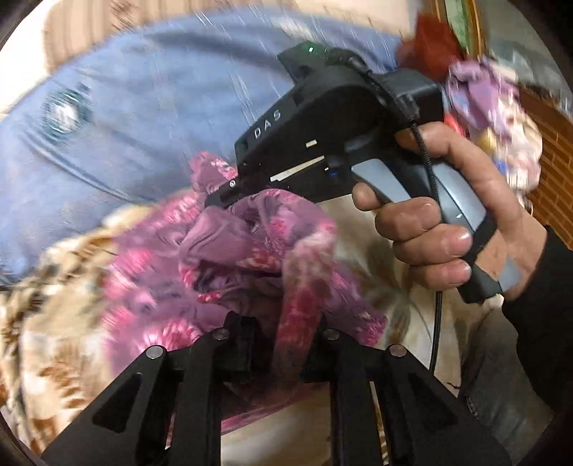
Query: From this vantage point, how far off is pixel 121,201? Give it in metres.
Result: It's about 0.353 metres away.
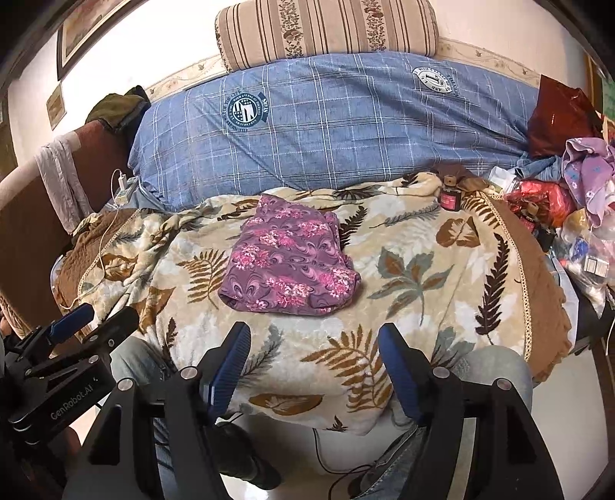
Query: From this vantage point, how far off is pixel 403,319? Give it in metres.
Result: It's about 0.334 metres away.
